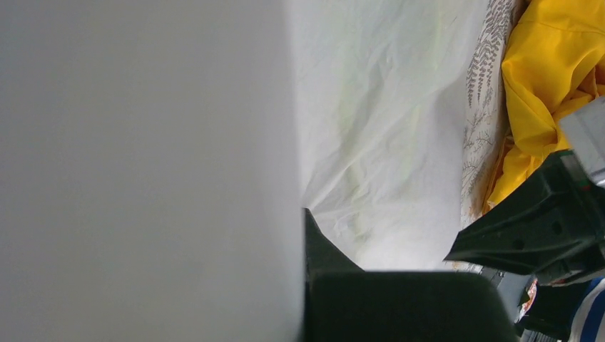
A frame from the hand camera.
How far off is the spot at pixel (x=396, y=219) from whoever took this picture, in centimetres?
22.3 cm.
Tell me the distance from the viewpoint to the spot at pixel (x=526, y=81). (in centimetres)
30.0 cm.
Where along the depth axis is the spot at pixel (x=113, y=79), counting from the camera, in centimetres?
8.3 cm.
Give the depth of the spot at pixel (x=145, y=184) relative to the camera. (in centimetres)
9.3 cm.
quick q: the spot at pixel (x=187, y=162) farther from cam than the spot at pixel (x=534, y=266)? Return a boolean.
False
